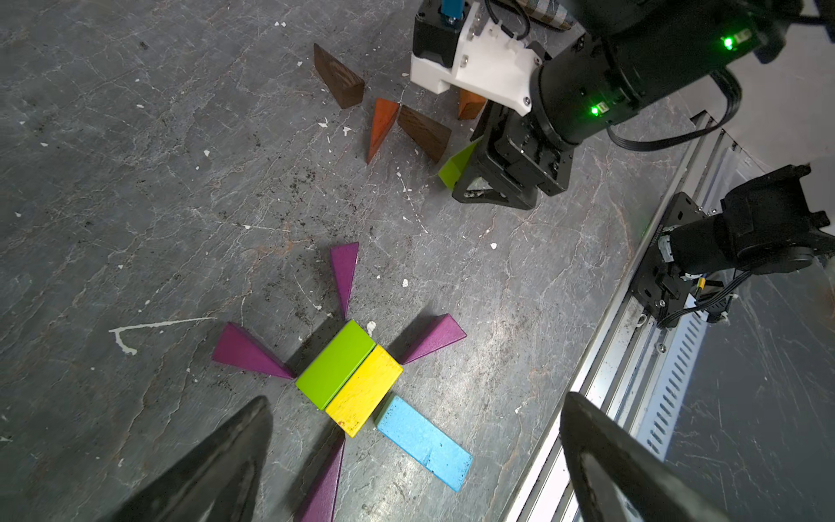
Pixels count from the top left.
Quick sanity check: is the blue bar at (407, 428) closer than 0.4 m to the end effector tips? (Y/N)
Y
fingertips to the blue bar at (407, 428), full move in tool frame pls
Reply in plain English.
In the tool frame, the offset from the fingertips to the blue bar at (407, 428) is 0.007 m to the left, 0.145 m down and 0.091 m forward.
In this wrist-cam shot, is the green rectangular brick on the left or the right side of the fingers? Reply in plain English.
To bring the tool in line with the green rectangular brick, nudge it left.
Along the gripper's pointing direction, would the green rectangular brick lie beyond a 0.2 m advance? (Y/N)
N
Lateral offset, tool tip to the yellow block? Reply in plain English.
Centering the tool tip on the yellow block calls for a sideways translation of 0.049 m to the left.
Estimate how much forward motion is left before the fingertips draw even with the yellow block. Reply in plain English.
Measured along the approach axis, the fingertips are short of the yellow block by 0.085 m.
